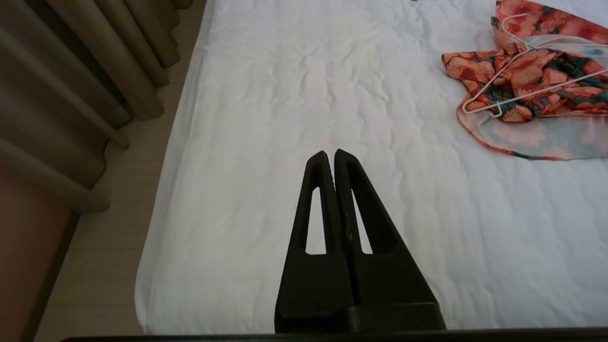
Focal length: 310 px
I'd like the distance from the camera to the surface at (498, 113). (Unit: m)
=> around 0.602 metres
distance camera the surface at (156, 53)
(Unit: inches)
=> around 62.1 inches
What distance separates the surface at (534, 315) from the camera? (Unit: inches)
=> around 17.9 inches
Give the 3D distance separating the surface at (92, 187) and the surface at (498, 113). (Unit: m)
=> around 1.498 metres
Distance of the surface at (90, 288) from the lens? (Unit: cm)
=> around 111.9 centimetres
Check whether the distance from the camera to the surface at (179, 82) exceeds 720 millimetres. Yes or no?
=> yes
